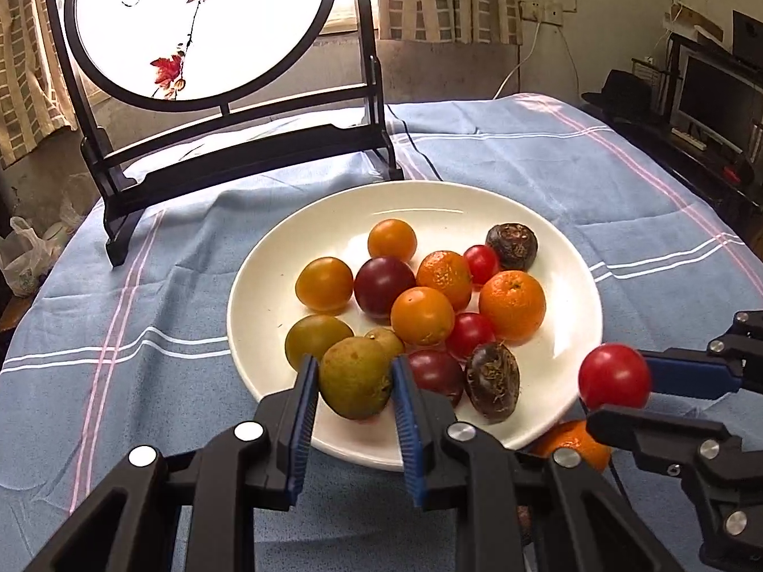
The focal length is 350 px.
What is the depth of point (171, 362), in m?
0.230
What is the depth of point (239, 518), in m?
0.052
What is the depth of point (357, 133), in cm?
39.3
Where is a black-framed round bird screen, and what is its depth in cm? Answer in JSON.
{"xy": [199, 1], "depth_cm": 24.8}
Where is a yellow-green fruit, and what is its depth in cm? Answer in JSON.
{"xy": [356, 378], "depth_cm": 10.5}
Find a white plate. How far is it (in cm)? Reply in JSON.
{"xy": [273, 269], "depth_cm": 27.0}
